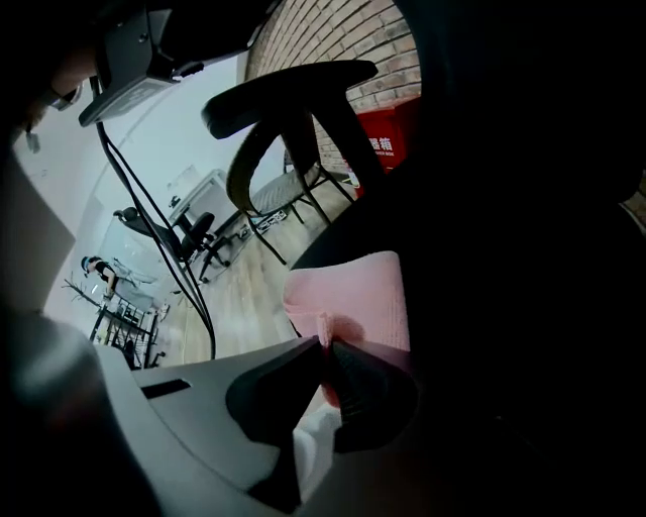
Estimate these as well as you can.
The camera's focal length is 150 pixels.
(1) Camera distance of point <298, 230>? No need to be exact. Tell me briefly.
Solution: The depth is 117 centimeters.
(2) In three-dimensional space, how far apart are point <298, 230> and point <281, 162>? No need to be exact. Tell me briefly.
Solution: About 160 centimeters apart.
(3) What's the camera-distance offset of point <237, 274> beyond point <213, 324>? No need to be exact. Tell me briefly.
Solution: It's 22 centimeters deeper.
(4) Judging from the image, how far is point <194, 201> from point <213, 324>? No need to be exact. Tell me briefly.
Solution: It comes to 192 centimeters.
